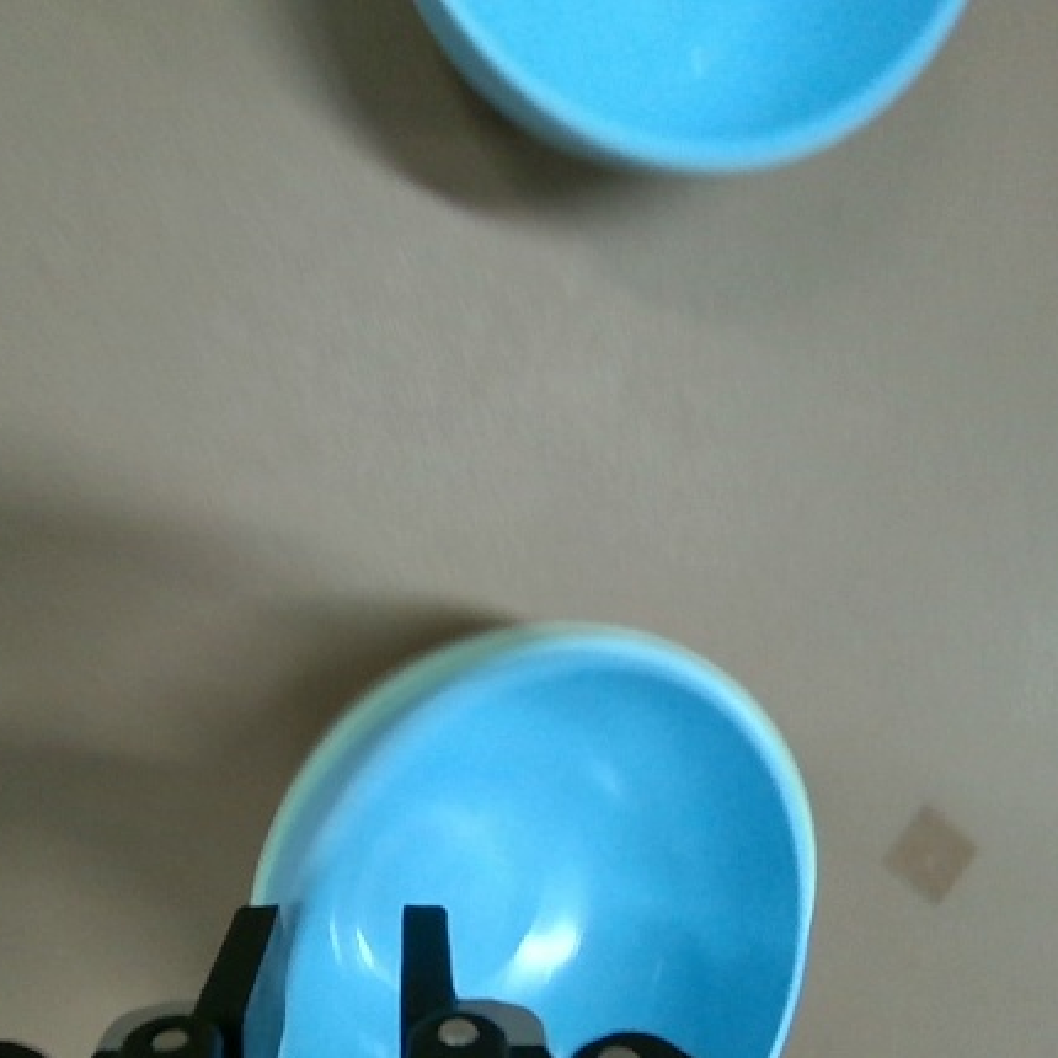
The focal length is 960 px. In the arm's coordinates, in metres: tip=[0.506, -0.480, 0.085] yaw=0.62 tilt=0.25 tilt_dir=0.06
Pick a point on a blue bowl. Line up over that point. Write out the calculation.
Blue bowl: at (650, 84)
Where the gripper would land: (289, 761)
Offset right in the image ≈ 0.092 m
Offset up in the image ≈ 0.164 m
Image right, in the arm's axes = (cos(yaw), sin(yaw)) = (cos(0.62), sin(0.62)) = (0.814, 0.581)
Image up, in the arm's axes = (-sin(yaw), cos(yaw)) = (-0.581, 0.814)
Move = offset right × image right + offset up × image up = 0.092 × (0.814, 0.581) + 0.164 × (-0.581, 0.814) = (-0.020, 0.187) m
Target = tip + move = (0.506, -0.480) + (-0.020, 0.187) = (0.486, -0.293) m
Distance to move = √((-0.020)² + 0.187²) = 0.188 m
Lined up before moving (within 0.02 m)? 0.188 ≥ 0.02, so no
